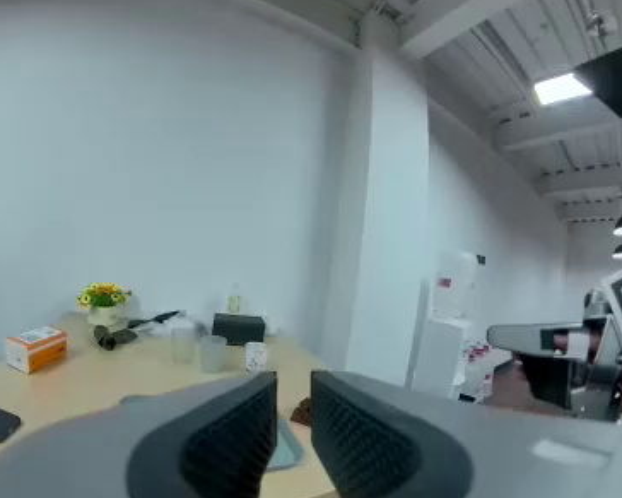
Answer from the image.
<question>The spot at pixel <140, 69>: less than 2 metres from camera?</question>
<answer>yes</answer>
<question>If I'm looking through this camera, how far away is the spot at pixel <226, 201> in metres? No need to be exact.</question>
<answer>1.2 metres</answer>
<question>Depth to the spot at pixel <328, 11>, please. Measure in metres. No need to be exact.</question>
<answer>1.5 metres</answer>
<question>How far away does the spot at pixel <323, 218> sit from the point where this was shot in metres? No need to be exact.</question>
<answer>1.5 metres</answer>
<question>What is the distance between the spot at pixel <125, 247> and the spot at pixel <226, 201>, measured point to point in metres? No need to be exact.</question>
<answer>0.5 metres</answer>
